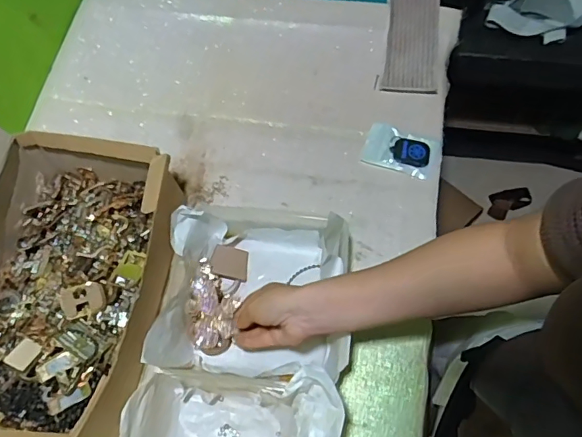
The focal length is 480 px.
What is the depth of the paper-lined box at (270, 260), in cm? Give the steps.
Edges: (143, 342), (351, 340)
Actual span: about 24.4 cm
Span in the image = sqrt((351 - 143)^2 + (342 - 340)^2) = 208 px
Distance = focal length * actual span / span in the image = 480 * 24.4 / 208 = 56.3 cm
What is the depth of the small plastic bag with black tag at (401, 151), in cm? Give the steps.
Edges: (365, 141), (440, 163)
Actual span: about 10.9 cm
Span in the image = sqrt((440 - 365)^2 + (163 - 141)^2) = 78 px
Distance = focal length * actual span / span in the image = 480 * 10.9 / 78 = 67.1 cm
